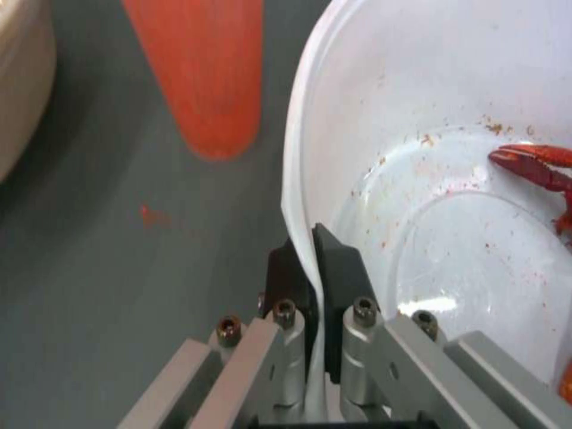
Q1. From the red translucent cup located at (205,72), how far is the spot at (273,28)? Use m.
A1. 0.101 metres

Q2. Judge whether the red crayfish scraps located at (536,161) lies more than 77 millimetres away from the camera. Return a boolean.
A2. true

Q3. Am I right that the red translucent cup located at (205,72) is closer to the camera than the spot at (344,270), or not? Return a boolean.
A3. false

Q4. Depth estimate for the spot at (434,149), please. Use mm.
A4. 173 millimetres

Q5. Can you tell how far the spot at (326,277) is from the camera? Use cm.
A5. 10.3 centimetres

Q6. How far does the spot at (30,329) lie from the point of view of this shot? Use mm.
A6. 152 millimetres

